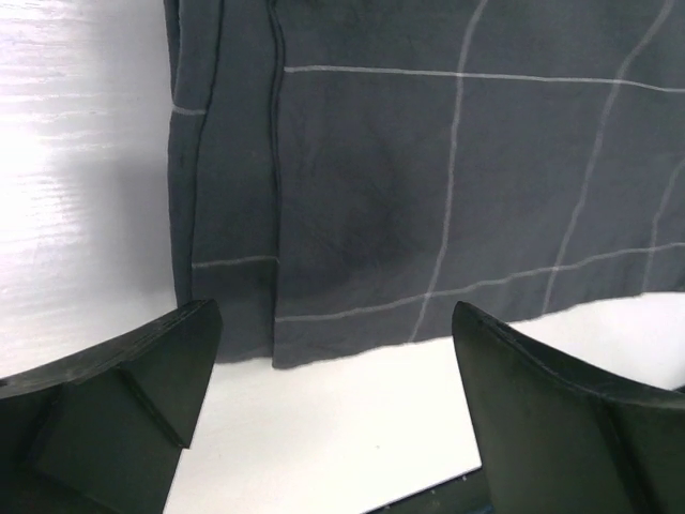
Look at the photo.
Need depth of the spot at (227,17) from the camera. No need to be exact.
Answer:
approx. 0.11 m
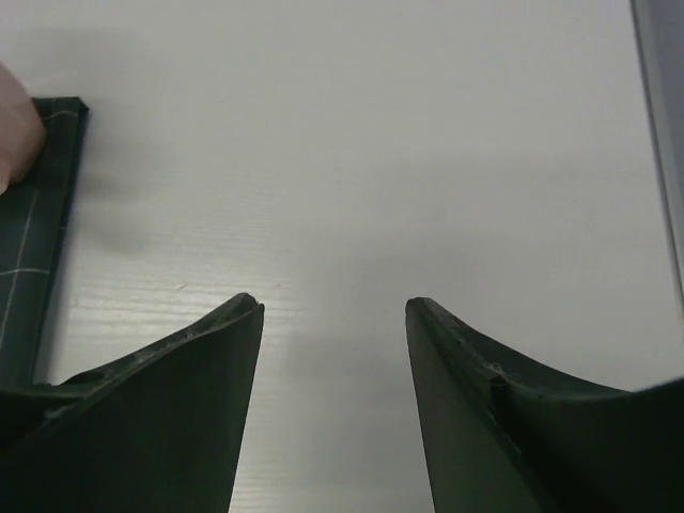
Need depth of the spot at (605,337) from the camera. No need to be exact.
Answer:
approx. 0.24 m
